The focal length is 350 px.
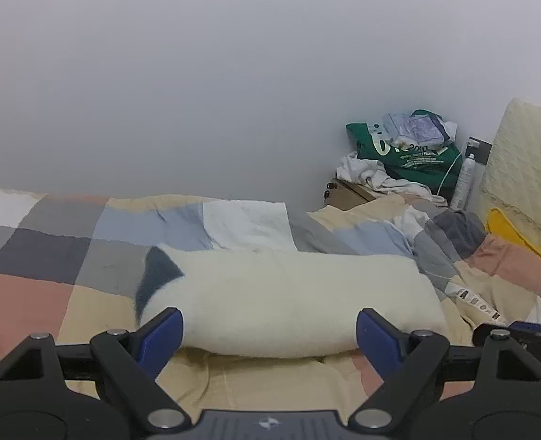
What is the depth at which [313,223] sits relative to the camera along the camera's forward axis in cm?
86.2

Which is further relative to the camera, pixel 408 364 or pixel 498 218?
pixel 498 218

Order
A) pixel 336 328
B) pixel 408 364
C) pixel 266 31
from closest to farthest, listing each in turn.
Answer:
pixel 408 364 → pixel 336 328 → pixel 266 31

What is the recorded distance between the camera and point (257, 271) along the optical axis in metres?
0.53

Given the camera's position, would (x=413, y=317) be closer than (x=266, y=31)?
Yes

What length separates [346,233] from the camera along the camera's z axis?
0.91 m

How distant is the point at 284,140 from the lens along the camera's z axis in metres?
1.46

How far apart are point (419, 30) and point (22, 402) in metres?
1.77

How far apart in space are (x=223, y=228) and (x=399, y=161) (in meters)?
0.91

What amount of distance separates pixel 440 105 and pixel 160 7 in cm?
136.1

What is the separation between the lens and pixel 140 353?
0.10 m

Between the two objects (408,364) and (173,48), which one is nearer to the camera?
(408,364)

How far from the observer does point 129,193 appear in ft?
4.53

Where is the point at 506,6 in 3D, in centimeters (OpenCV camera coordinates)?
(113.1, -103.5, 113.1)

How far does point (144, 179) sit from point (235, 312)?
1.07 meters

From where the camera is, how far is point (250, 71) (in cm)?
130.5

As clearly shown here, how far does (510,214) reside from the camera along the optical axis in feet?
3.28

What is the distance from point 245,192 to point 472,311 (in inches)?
42.75

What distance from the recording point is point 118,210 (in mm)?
826

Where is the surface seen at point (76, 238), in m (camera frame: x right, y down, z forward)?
(-0.420, 0.037, 0.666)

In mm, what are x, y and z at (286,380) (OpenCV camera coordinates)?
(22, 216, 433)

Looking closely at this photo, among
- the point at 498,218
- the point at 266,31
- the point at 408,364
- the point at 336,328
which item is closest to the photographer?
the point at 408,364

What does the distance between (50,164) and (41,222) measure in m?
0.71
